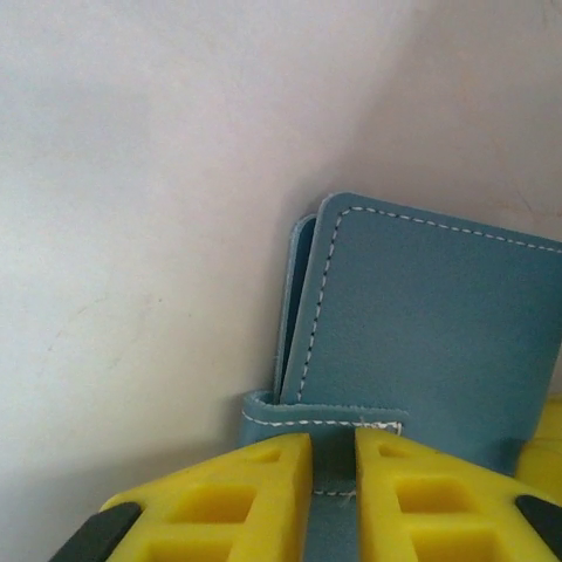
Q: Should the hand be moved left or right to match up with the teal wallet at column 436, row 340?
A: right
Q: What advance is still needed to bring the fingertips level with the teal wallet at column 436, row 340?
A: 0.4 in
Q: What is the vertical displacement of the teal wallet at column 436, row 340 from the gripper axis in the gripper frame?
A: 0.8 in up
